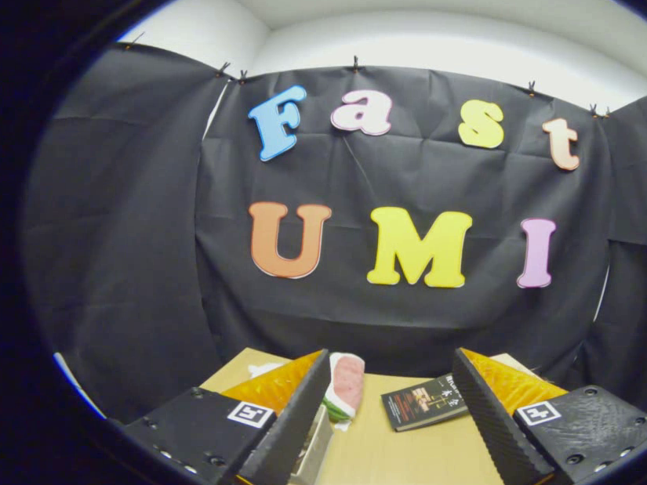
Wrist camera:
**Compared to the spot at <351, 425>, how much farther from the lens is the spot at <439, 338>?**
0.274 metres

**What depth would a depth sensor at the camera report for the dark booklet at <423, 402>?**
0.513 metres

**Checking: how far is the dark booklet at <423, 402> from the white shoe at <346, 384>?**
0.221 metres

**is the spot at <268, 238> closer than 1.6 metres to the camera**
yes

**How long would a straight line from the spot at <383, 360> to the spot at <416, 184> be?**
0.774 metres

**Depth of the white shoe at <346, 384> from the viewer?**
0.582 metres

